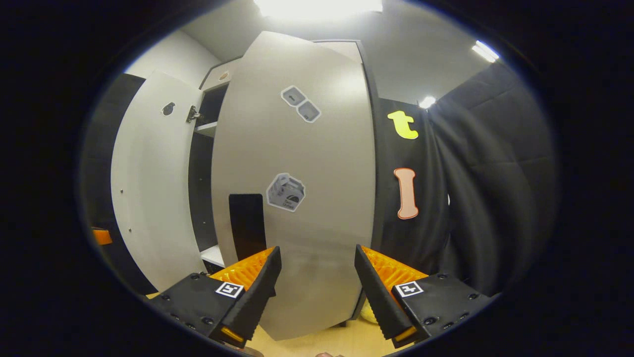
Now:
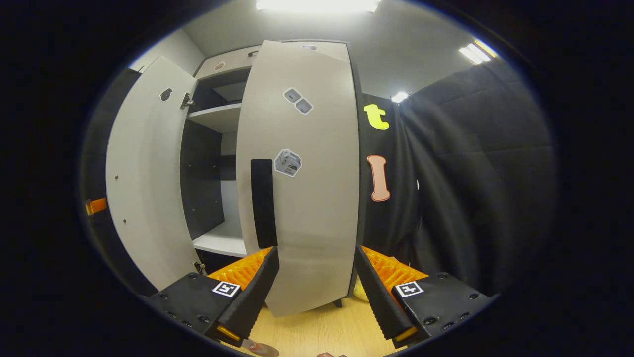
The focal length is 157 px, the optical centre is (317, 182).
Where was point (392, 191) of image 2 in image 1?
[420, 207]
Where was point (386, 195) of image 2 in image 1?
[414, 212]
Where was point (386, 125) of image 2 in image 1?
[415, 133]
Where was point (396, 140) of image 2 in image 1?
[426, 150]
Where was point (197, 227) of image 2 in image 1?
[206, 240]
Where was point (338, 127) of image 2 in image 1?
[352, 140]
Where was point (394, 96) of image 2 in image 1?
[421, 101]
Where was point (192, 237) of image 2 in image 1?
[200, 248]
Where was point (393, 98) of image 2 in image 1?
[421, 103]
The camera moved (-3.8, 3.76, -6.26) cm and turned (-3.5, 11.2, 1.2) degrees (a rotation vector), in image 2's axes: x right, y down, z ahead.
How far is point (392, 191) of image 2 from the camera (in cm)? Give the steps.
Match in image 1: (420, 207)
Lens distortion: too large to triangulate
Depth by eye ≈ 94.4 cm
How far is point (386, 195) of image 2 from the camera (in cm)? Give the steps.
Match in image 1: (414, 212)
Lens distortion: too large to triangulate
Depth by eye ≈ 91.0 cm
